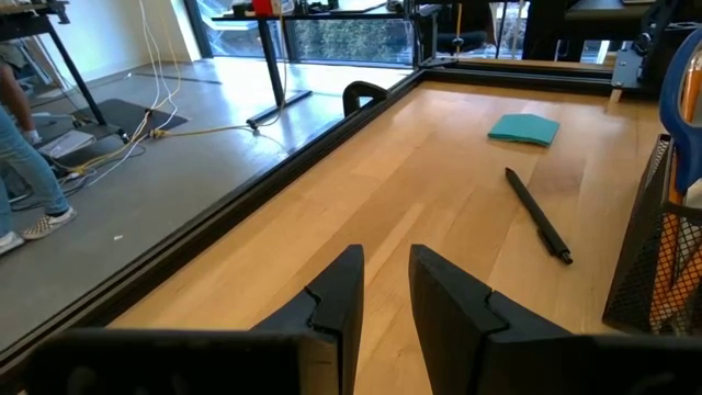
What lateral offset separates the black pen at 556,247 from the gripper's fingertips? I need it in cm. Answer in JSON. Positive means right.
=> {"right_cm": 15.4}
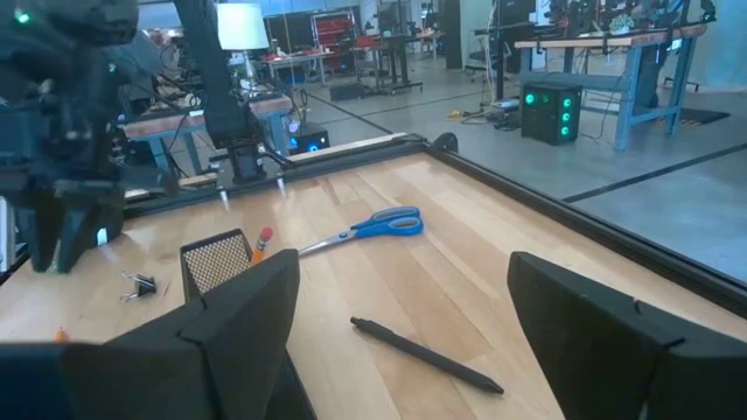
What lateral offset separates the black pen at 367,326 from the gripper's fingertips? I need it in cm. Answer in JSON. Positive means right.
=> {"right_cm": -1.8}
